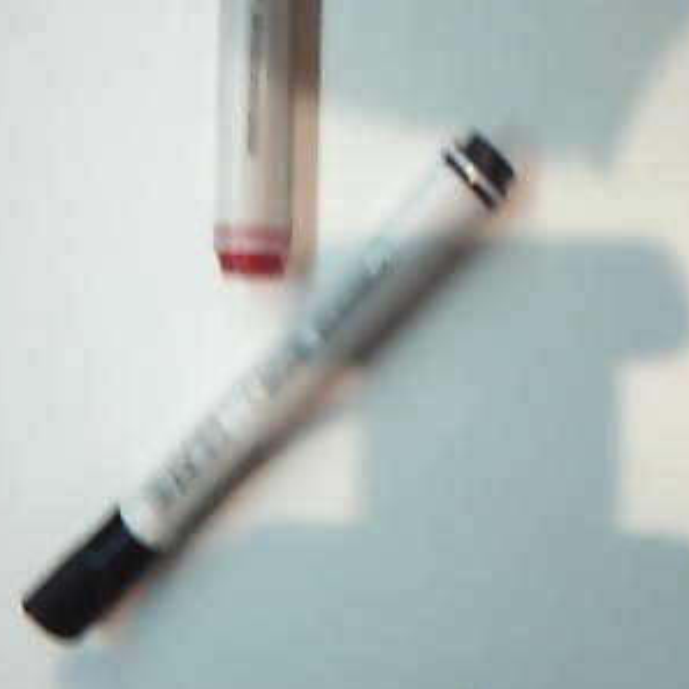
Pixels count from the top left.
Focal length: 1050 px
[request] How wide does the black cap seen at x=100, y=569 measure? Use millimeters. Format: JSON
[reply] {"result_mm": 14}
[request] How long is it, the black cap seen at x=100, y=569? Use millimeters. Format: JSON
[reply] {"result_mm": 30}
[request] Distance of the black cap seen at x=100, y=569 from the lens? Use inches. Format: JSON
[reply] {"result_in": 9.2}
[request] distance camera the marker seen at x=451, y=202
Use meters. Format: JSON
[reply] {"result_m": 0.217}
